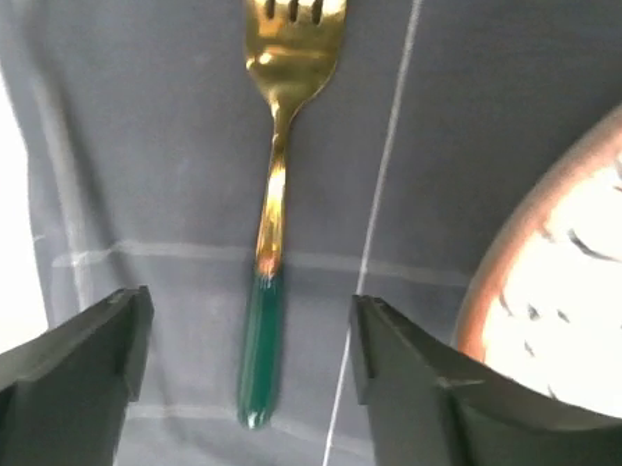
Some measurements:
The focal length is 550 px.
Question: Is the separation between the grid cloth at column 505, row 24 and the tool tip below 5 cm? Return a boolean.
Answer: false

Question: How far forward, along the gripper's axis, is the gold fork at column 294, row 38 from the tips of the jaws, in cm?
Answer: 4.6 cm

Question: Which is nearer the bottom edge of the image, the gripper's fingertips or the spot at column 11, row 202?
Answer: the gripper's fingertips

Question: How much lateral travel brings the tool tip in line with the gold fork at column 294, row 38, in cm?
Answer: right 1.2 cm

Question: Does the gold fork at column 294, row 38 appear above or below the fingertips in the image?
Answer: above

